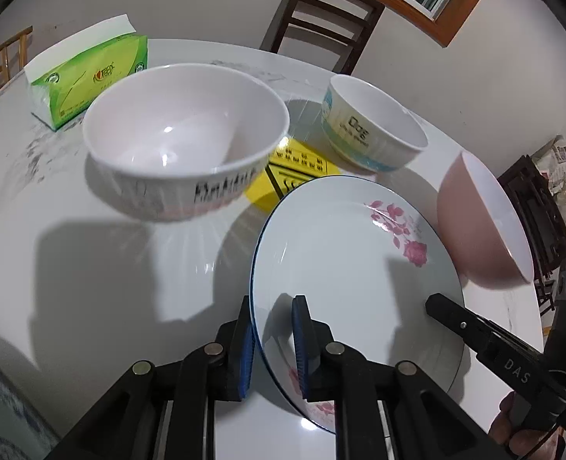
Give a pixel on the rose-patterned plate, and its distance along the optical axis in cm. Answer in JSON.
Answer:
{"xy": [354, 258], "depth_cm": 16.2}

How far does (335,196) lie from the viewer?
0.543 ft

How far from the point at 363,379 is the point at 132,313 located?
0.114m

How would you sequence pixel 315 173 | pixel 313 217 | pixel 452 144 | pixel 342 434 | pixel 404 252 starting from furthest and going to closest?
pixel 452 144 > pixel 315 173 > pixel 404 252 > pixel 313 217 > pixel 342 434

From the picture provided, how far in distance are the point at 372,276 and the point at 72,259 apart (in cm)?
20.2

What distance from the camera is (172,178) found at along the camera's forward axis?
0.081 metres

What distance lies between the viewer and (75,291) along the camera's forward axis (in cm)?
9.5

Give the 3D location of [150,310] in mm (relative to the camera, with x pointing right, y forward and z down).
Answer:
(-71, 108, 42)

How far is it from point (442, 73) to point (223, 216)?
4.296ft

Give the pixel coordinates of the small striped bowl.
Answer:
[373, 122]

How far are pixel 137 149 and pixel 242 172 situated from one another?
10.3 cm

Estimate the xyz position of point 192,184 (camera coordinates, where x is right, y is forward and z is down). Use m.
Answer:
(-0.035, 0.088, -0.018)

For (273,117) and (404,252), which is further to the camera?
(404,252)

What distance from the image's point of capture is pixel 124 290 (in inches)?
4.23

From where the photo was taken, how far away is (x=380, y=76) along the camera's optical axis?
867 mm

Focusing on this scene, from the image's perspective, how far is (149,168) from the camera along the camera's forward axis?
5.88 inches

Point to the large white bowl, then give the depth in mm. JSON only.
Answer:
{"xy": [184, 134], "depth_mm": 164}

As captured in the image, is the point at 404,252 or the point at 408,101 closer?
the point at 404,252

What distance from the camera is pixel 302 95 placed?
280 mm

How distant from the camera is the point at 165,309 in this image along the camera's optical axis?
11.1 cm
